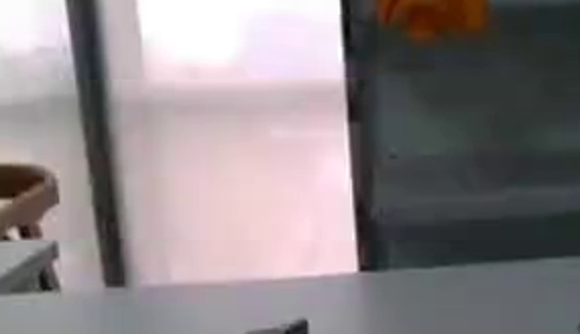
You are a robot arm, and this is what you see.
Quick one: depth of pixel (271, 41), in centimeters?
~174.0 cm
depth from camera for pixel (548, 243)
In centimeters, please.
~148.5 cm
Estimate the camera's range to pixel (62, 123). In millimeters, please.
~1884 mm
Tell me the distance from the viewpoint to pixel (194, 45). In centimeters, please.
~178.3 cm
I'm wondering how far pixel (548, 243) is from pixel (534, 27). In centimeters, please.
~49.6 cm
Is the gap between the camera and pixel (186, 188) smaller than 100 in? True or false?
true
